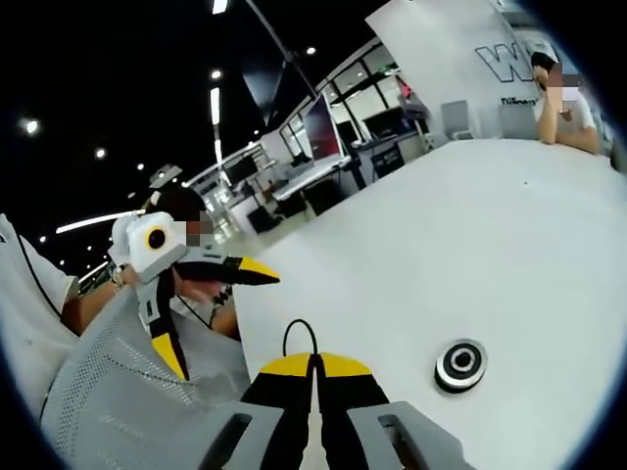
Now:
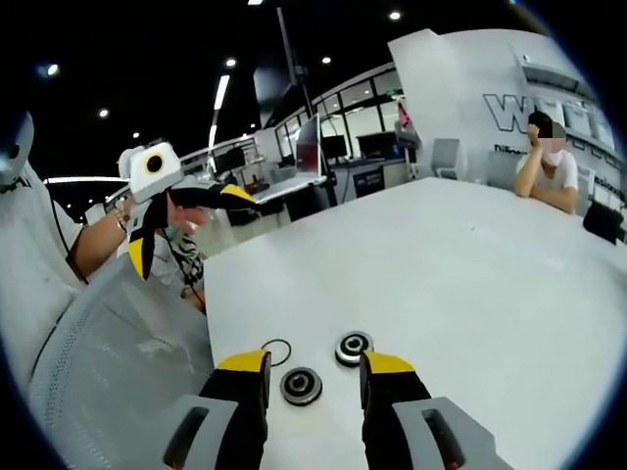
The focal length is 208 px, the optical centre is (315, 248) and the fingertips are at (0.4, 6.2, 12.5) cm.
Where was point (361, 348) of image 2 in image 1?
[474, 364]
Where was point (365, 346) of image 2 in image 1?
[479, 360]
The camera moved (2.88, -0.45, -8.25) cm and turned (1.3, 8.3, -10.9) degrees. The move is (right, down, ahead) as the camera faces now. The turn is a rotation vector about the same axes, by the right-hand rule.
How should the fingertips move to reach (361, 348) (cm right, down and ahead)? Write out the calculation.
Same point in image 1: (474, 364)
Lens distortion: too large to triangulate
Depth by eye ≈ 19.6 cm
Right of the camera ≈ 4.8 cm
Down from the camera ≈ 10.4 cm
Offset = (right, down, depth) - fingertips = (4.8, 10.4, 19.6) - (0.4, 6.2, 12.5) = (4.4, 4.2, 7.1) cm
If I closed now, would that point be between the fingertips? no
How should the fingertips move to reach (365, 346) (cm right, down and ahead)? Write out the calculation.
Same point in image 1: (479, 360)
Lens distortion: too large to triangulate
Depth by eye ≈ 19.6 cm
Right of the camera ≈ 5.2 cm
Down from the camera ≈ 10.2 cm
Offset = (right, down, depth) - fingertips = (5.2, 10.2, 19.6) - (0.4, 6.2, 12.5) = (4.8, 4.0, 7.1) cm
If I closed now, would that point be between the fingertips? no
